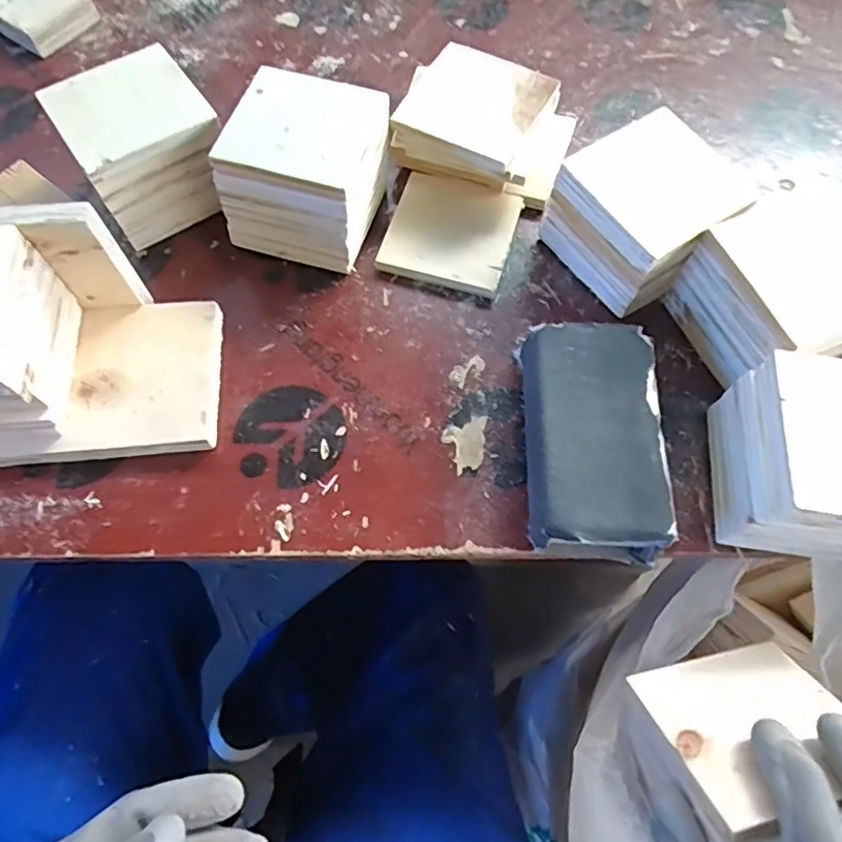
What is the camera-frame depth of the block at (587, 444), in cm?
36.5
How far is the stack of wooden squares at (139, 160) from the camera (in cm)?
43.3
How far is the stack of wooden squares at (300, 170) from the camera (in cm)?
41.5
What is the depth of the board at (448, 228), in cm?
44.6
